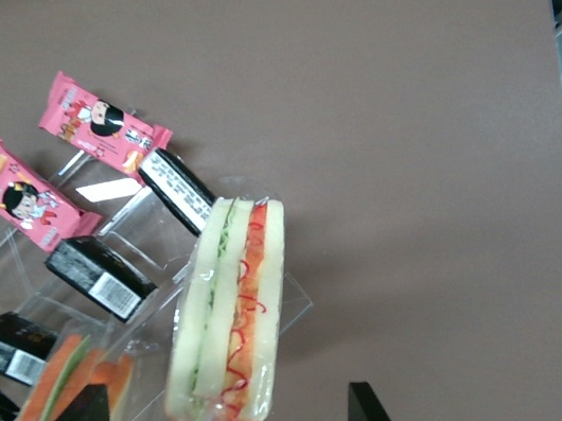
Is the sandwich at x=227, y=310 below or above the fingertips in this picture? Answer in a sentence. In the picture, the sandwich at x=227, y=310 is above the fingertips.
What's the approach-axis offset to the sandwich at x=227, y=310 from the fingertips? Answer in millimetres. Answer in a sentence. The approach depth from the fingertips to the sandwich at x=227, y=310 is about 66 millimetres.
